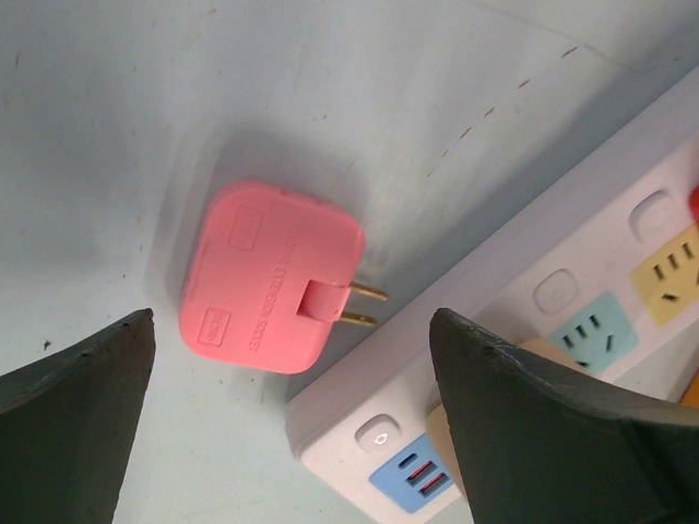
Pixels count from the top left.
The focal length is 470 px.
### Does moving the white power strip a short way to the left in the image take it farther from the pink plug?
no

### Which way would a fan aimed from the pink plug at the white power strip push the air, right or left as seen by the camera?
right

